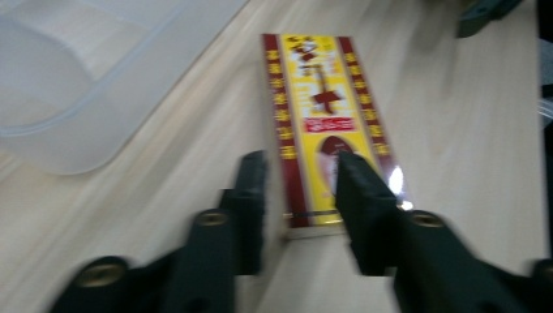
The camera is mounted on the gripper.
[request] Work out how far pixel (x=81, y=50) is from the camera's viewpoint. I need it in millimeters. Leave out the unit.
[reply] 179
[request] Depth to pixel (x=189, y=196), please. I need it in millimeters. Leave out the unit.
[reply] 143
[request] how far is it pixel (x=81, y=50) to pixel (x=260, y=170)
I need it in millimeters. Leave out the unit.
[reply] 165
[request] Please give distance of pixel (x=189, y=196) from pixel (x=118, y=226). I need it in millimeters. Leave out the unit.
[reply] 35
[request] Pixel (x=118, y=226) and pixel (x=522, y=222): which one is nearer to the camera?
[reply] pixel (x=118, y=226)
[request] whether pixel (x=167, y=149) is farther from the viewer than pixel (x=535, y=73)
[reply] No.
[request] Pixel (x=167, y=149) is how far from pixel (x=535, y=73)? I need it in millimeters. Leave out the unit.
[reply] 286
